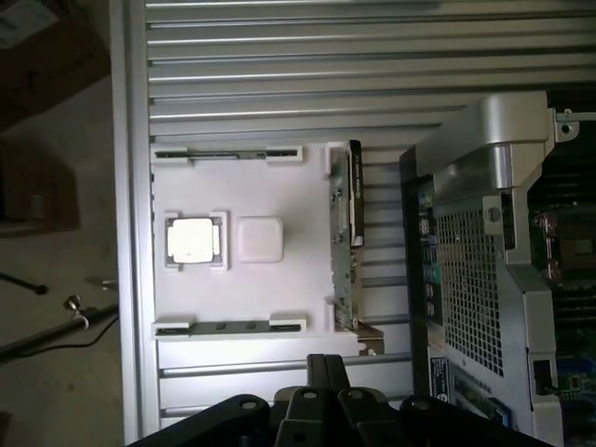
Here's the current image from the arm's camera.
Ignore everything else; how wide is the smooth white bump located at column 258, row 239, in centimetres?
2.9cm.
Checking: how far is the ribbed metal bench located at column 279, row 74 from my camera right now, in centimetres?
38.7cm.
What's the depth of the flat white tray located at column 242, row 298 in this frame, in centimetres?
36.6cm.
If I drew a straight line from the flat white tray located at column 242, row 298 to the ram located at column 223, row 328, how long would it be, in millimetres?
34mm.
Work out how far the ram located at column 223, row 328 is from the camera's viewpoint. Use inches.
13.8in.
